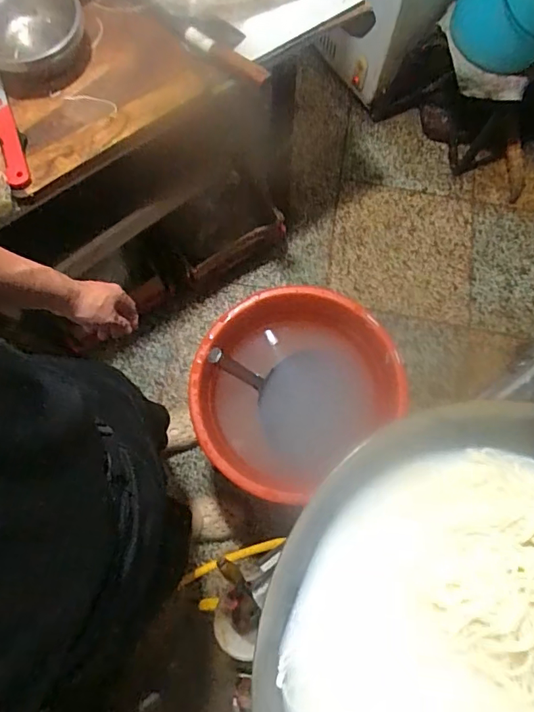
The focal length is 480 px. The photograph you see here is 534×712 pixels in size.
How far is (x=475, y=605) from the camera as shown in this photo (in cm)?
55.0

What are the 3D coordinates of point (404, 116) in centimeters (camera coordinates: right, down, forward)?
(47.7, -84.3, 160.4)

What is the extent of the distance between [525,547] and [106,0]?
3.727 ft

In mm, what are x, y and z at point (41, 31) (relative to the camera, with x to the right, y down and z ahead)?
(-422, -612, 859)

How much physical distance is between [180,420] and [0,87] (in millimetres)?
915

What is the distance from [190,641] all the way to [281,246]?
1097 mm

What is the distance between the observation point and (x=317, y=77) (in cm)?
173.0

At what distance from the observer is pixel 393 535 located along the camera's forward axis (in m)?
0.571

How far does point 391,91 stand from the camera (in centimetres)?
152.0

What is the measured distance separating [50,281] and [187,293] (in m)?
0.952

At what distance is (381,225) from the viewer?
1.577 meters

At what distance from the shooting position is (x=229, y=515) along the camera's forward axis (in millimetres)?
1390

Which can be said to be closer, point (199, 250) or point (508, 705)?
point (508, 705)

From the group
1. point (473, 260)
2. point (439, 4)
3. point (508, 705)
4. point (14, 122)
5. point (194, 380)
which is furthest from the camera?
point (473, 260)

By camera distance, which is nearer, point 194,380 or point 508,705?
point 508,705

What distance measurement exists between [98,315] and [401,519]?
47.6cm

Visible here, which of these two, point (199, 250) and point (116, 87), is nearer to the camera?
point (116, 87)

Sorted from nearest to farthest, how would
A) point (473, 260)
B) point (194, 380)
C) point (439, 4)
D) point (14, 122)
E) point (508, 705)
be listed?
point (508, 705), point (14, 122), point (194, 380), point (439, 4), point (473, 260)

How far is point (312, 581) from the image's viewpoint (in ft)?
1.824

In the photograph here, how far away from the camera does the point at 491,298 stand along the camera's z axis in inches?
60.19

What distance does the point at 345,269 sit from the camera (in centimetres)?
155.5

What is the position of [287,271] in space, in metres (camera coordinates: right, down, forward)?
(0.069, -0.292, 1.574)

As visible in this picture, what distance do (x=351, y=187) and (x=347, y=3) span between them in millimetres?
725
